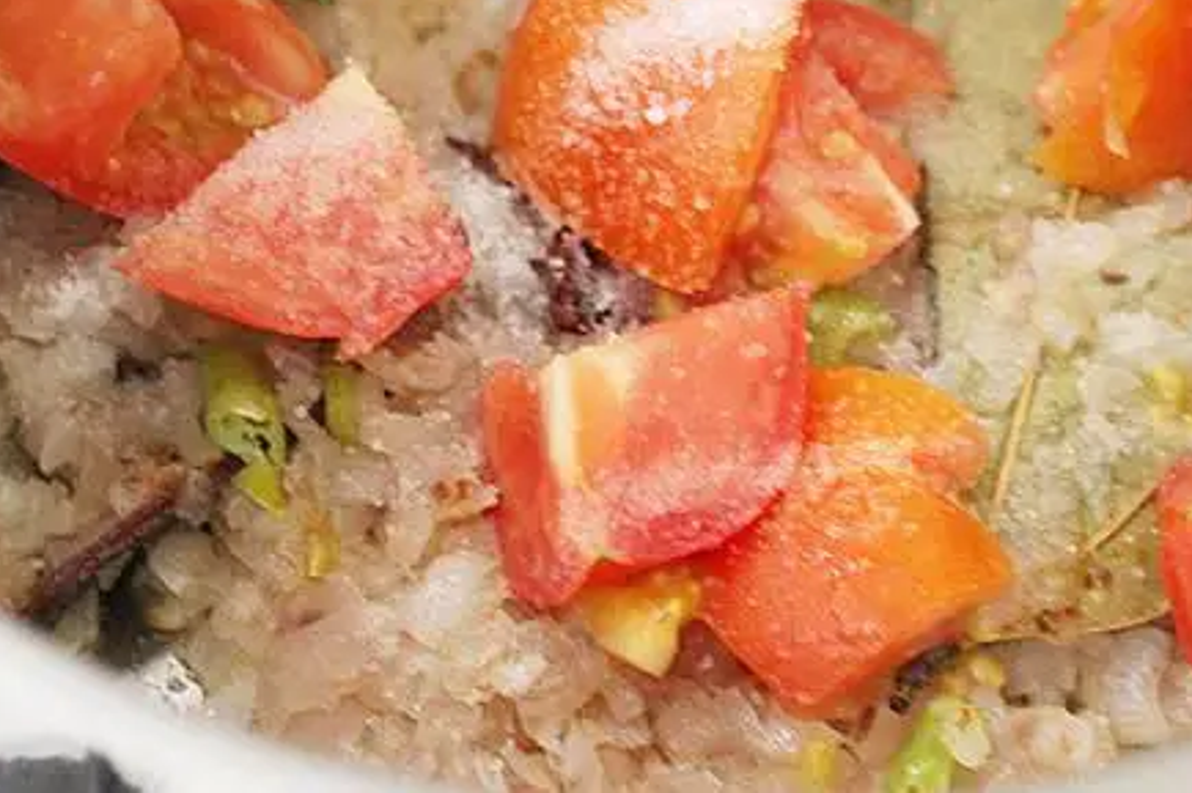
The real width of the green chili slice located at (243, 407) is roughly 0.9 centimeters.
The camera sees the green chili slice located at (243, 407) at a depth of 39.1 centimeters.
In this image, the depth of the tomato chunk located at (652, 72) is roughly 40.3 centimeters.
